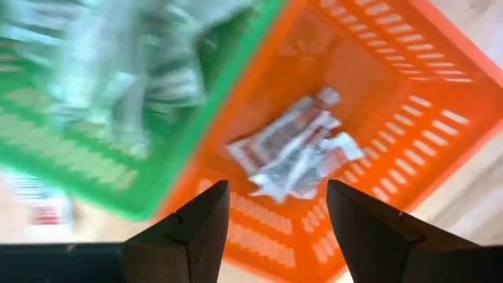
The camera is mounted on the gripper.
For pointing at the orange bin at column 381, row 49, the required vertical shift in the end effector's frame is up.
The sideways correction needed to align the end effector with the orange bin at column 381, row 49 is 6 cm right.
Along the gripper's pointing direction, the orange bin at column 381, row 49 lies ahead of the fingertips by 5 cm.
